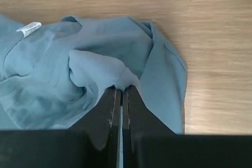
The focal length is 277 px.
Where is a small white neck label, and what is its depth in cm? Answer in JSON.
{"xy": [27, 29], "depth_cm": 35.8}
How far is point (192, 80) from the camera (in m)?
0.388
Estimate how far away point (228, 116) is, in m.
0.369
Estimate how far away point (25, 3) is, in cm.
49.5
